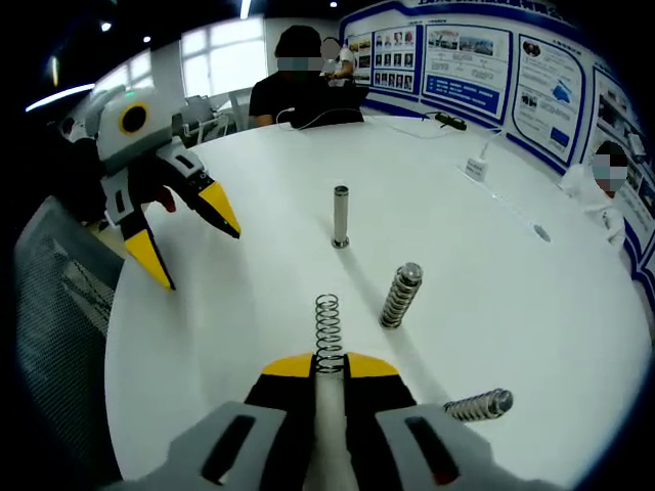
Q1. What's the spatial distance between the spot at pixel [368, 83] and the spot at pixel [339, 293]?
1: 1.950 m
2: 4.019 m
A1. 2

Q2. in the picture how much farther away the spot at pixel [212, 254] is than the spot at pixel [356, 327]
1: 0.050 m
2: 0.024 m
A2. 1

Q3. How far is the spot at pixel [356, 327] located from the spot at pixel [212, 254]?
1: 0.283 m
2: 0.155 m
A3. 2

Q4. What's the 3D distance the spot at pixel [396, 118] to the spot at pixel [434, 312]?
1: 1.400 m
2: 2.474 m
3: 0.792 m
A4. 3

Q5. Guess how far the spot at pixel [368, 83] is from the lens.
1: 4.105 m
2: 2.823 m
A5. 2

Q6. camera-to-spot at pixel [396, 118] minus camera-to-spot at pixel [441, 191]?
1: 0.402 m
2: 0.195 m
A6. 1

